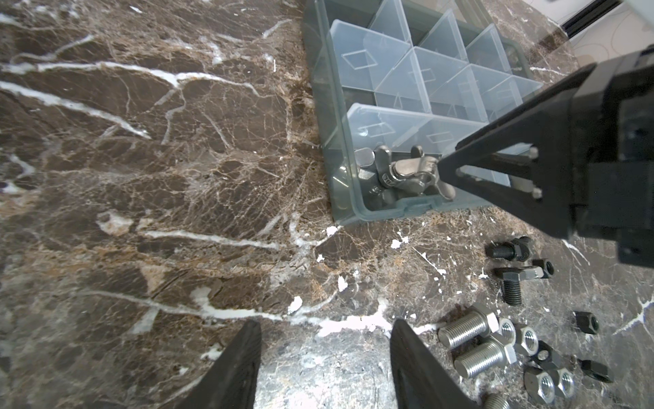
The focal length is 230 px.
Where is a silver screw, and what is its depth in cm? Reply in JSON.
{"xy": [480, 322], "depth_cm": 19.8}
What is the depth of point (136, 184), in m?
0.142
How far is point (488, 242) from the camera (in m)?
0.255
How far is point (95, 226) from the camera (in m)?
0.130
